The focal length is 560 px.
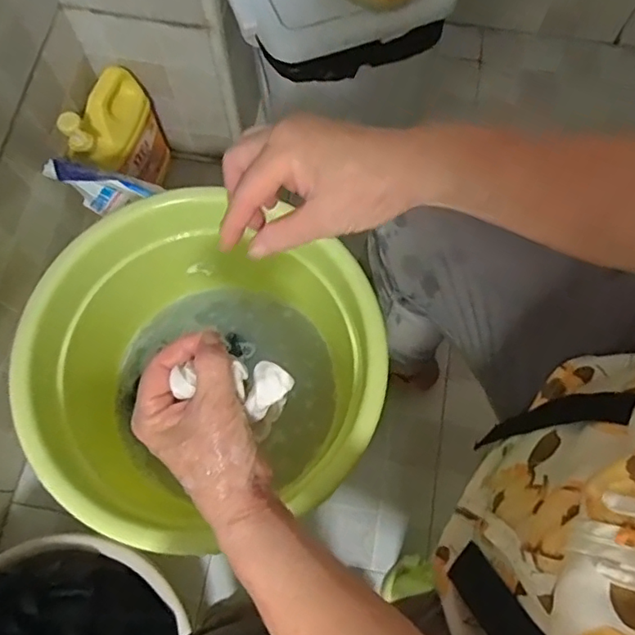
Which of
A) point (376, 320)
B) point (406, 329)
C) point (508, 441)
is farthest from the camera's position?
point (406, 329)

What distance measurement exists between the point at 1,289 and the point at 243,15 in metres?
0.450

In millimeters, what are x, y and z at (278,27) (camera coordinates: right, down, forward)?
(-46, -341, 657)

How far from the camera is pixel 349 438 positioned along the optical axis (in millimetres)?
541

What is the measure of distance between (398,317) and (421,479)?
0.288 m

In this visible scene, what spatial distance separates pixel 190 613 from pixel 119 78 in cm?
70.4

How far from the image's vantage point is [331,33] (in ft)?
2.151

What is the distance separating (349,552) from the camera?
0.775 meters

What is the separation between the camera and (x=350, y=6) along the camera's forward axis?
2.135ft

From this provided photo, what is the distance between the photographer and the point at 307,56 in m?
0.657

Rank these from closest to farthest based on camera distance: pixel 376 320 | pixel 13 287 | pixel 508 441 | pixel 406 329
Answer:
pixel 508 441, pixel 376 320, pixel 406 329, pixel 13 287

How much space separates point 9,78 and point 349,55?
400 mm

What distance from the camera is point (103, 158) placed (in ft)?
2.578

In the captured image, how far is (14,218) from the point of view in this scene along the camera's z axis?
2.312 feet

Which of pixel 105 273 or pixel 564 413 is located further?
pixel 105 273

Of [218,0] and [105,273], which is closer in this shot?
[105,273]

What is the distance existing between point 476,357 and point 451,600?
0.651 ft

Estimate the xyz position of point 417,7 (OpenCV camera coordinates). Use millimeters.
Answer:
(119, -368, 666)

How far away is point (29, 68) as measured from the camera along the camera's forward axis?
673mm

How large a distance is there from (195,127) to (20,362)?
544mm

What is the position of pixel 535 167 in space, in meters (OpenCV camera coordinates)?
(0.120, -0.083, 0.310)

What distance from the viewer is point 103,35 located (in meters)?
0.763

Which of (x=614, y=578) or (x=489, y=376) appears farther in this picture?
(x=489, y=376)
